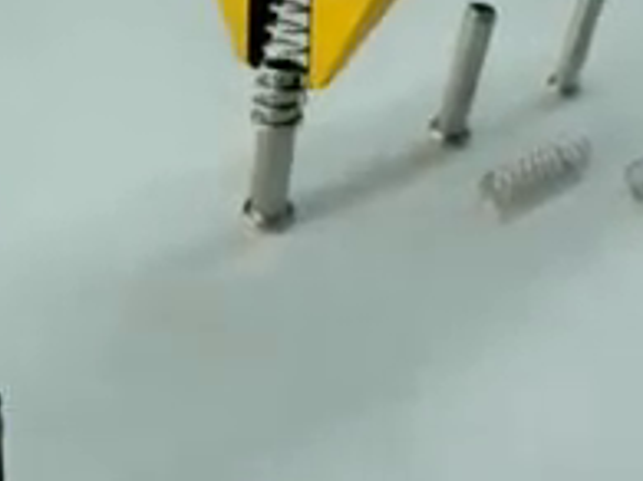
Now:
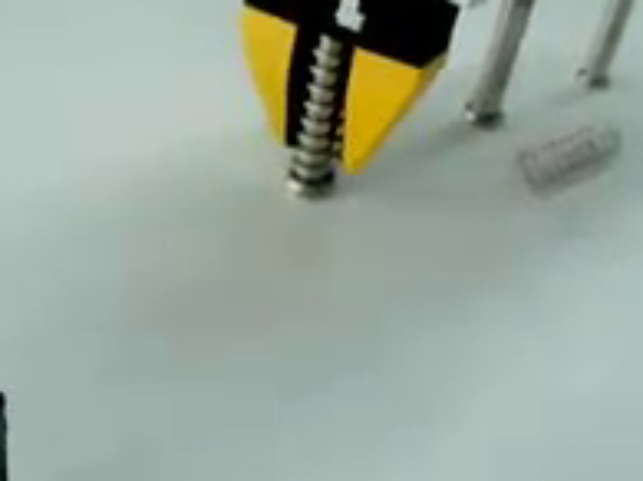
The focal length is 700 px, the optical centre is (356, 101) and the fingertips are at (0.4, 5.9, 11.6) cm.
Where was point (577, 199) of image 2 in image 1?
[551, 213]
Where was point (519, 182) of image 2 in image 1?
[490, 201]
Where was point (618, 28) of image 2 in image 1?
[586, 34]
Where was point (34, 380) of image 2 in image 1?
[26, 404]
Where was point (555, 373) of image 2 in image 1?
[528, 396]
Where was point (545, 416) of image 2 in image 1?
[520, 439]
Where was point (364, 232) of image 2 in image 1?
[342, 255]
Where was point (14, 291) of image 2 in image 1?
out of view
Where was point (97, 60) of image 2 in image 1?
[69, 88]
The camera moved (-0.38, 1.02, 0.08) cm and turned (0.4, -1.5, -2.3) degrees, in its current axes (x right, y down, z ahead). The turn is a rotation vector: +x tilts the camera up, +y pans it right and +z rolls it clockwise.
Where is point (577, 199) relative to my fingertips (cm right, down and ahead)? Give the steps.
In image 1: (551, 213)
Lens distortion: small
With the camera's turn undone = (551, 213) rotated by (-0.4, 1.5, 2.3) degrees = (566, 227)
Disparity in y = 227 - 199 = 28 px
Pixels from centre = 227 - 101 = 126 px
Depth = (focal length * move down - pixels from centre * move ahead) / disparity = (700 * 1.02 - 126 * 0.08) / 28 = (714 - 10.08) / 28 = 703.92 / 28 = 25.1 cm
Right of the camera ≈ 8.3 cm
Down from the camera ≈ 3.6 cm
From the fingertips = (right, down, depth) - fingertips = (8.3, 3.6, 25.1) - (0.4, 5.9, 11.6) = (7.9, -2.3, 13.5) cm
Between the fingers? no
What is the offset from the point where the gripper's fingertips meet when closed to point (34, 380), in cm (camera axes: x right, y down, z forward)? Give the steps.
In image 1: (26, 404)
Lens distortion: too large to triangulate
Depth by eye ≈ 15.1 cm
Right of the camera ≈ -8.0 cm
Down from the camera ≈ 7.0 cm
From the fingertips = (right, down, depth) - fingertips = (-8.0, 7.0, 15.1) - (0.4, 5.9, 11.6) = (-8.4, 1.1, 3.5) cm
Between the fingers? no
